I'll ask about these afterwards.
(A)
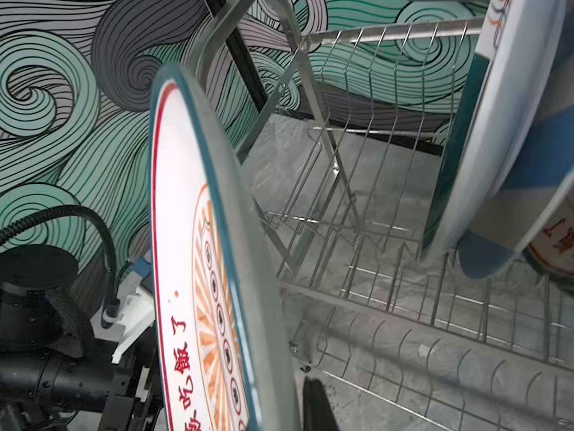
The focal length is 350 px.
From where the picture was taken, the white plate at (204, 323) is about 0.183 m away.
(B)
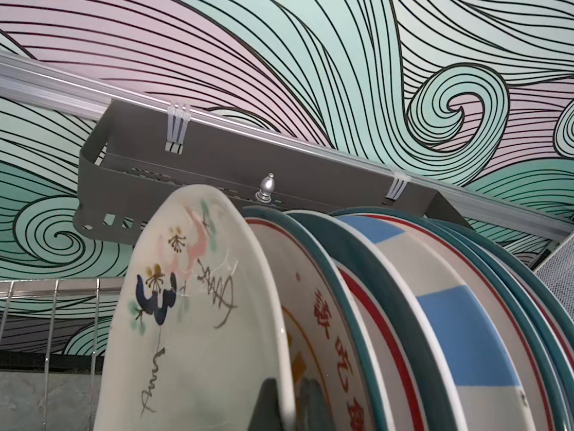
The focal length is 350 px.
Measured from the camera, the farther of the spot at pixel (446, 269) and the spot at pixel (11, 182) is the spot at pixel (11, 182).
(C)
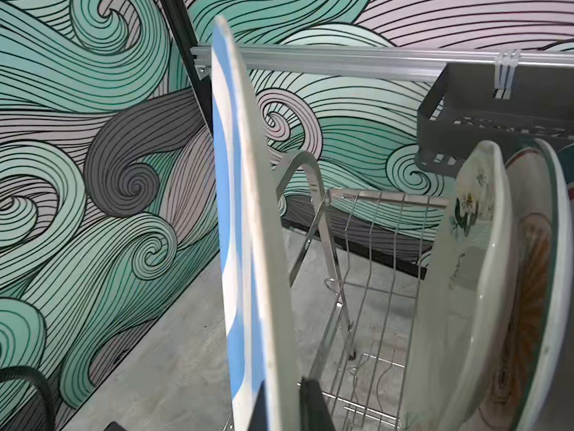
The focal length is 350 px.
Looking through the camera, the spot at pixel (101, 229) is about 0.642 m away.
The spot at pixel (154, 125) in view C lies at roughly 0.668 m from the camera.
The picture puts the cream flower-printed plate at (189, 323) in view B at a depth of 0.156 m.
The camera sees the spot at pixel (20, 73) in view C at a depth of 0.485 m.
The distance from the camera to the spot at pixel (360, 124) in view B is 0.427 m.
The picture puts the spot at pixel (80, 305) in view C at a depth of 0.646 m.
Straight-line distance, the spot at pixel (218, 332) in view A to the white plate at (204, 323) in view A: 0.017 m.
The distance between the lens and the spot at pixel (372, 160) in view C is 0.614 m.
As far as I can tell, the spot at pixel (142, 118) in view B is 0.341 m from the camera.
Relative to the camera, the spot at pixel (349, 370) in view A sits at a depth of 0.486 m.
